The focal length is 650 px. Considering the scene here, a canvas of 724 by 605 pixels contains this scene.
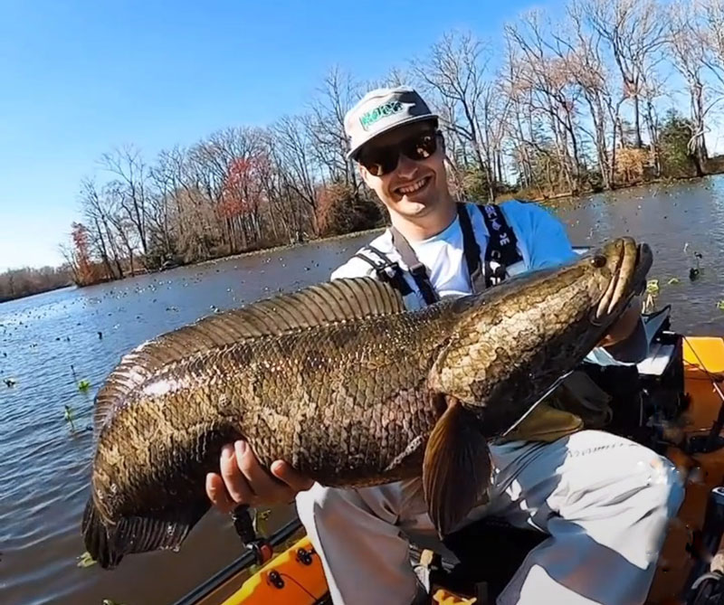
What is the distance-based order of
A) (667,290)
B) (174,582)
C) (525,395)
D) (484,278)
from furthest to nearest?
(667,290)
(174,582)
(484,278)
(525,395)

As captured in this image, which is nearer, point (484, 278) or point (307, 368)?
point (307, 368)

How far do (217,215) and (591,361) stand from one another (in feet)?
184

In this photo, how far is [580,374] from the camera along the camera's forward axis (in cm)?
267

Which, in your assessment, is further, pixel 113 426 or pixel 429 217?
pixel 429 217

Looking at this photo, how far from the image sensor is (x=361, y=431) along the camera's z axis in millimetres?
2025

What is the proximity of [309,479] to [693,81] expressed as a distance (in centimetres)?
4490

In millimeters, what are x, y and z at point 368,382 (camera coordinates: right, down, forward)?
(21, 248, 2031)

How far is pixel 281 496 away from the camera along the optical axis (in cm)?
232

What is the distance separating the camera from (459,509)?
1947 millimetres

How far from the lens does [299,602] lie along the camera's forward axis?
302cm

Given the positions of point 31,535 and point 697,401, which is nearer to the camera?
point 697,401

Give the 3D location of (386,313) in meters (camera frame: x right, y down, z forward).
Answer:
(0.08, 0.04, 2.18)

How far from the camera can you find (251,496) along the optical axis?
2299 millimetres

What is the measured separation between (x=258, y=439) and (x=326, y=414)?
10.2 inches

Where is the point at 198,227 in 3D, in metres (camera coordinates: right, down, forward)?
(-14.12, -6.49, 56.31)

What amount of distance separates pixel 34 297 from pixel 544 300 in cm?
6474

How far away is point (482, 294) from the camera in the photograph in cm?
205

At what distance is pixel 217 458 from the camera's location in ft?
7.22

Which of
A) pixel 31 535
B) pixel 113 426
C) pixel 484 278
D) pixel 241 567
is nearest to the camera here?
pixel 113 426

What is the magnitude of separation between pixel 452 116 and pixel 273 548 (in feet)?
153

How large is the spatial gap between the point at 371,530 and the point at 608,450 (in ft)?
3.06

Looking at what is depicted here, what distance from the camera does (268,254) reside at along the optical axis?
134 ft
